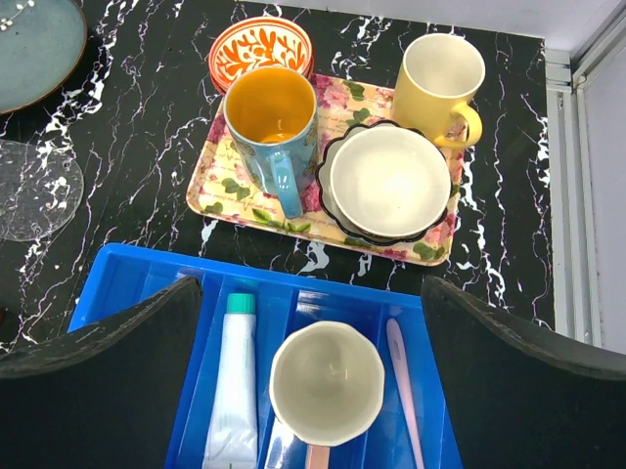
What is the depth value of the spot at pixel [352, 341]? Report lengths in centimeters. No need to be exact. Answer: 31 centimeters
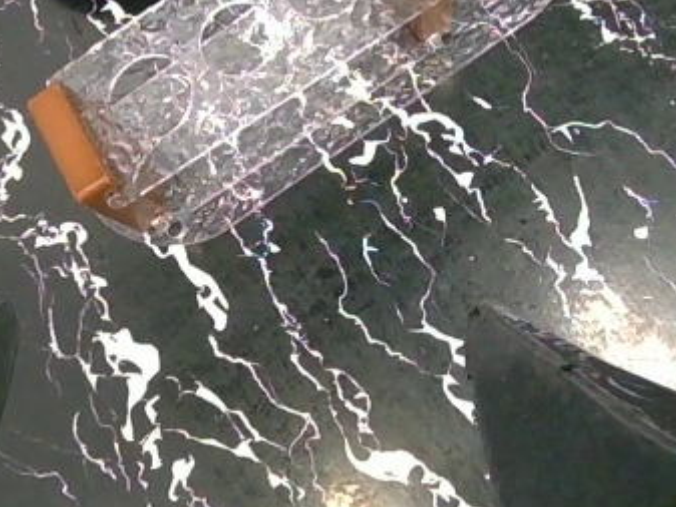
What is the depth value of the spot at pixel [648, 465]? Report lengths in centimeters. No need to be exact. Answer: 9 centimeters
